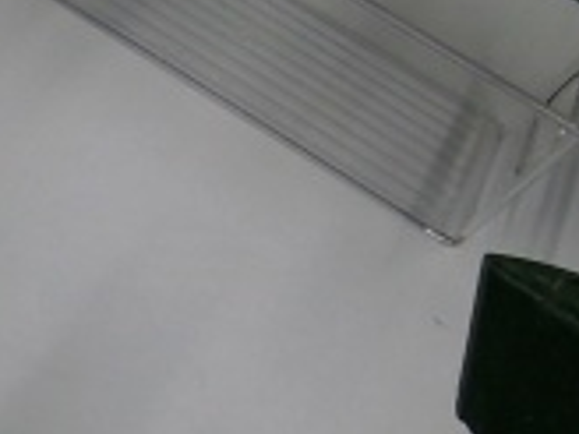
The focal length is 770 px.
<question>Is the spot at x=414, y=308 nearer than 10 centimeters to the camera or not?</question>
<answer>No.</answer>
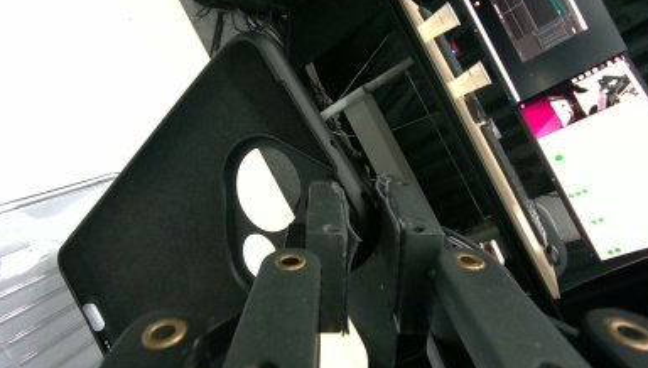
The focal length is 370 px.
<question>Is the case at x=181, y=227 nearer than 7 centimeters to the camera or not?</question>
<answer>No.</answer>
